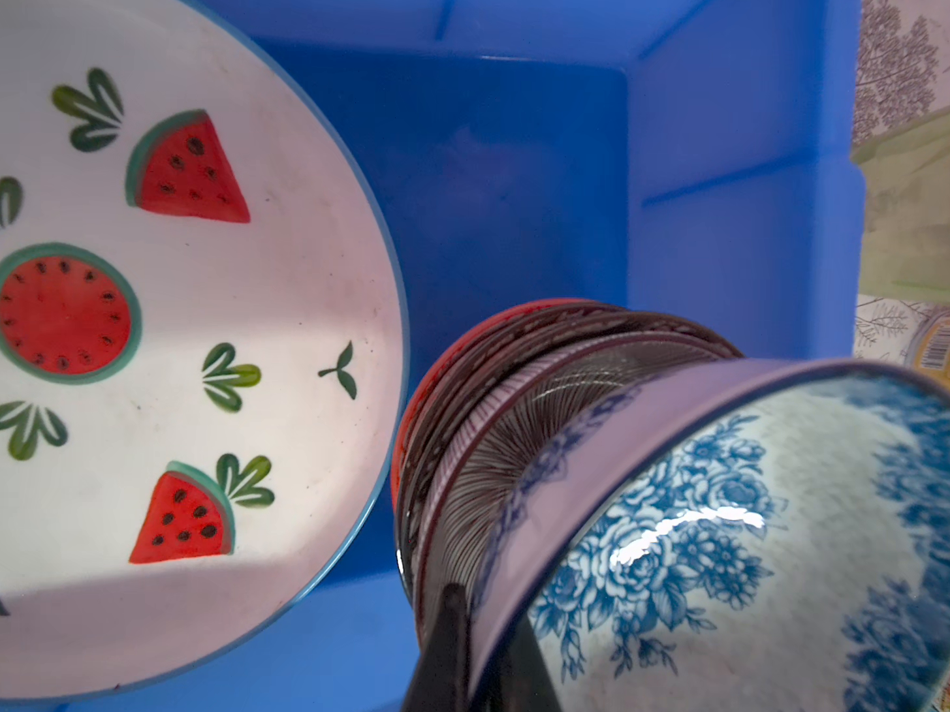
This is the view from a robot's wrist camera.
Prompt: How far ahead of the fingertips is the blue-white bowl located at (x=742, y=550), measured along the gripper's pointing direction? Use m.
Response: 0.03m

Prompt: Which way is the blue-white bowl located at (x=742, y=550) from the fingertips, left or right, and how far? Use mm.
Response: Right by 78mm

